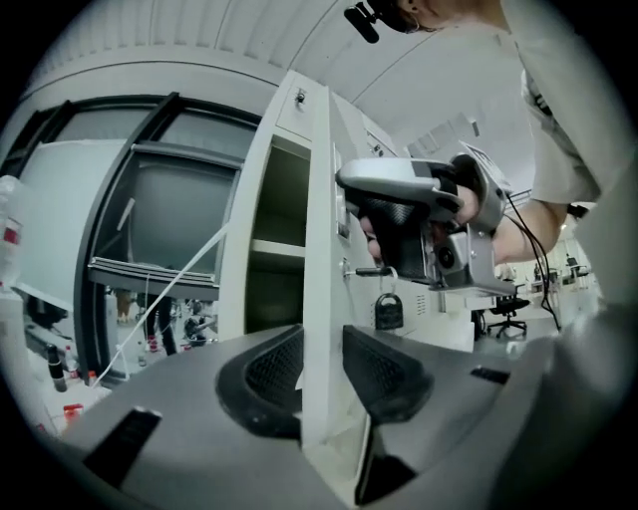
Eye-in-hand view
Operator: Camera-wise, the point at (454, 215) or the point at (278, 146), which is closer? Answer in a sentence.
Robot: The nearer one is the point at (454, 215).
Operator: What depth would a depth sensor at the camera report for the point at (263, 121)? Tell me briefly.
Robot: Roughly 235mm from the viewpoint.
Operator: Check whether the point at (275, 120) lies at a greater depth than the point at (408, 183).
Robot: Yes.
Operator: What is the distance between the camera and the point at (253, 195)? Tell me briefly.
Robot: 207mm or so.
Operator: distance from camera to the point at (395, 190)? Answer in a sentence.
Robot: It's 102mm away.
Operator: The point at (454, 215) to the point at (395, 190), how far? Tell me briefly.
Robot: Around 60mm.
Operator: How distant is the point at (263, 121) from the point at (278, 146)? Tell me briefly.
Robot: Somewhere around 64mm.
